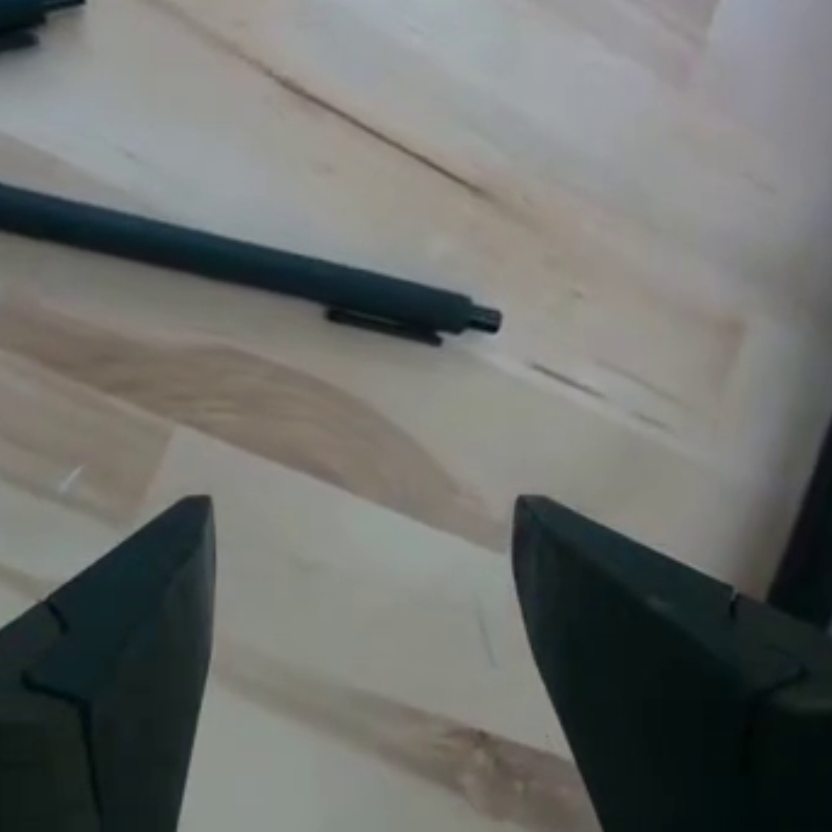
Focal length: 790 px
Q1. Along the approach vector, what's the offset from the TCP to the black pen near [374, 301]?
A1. ~3.5 inches

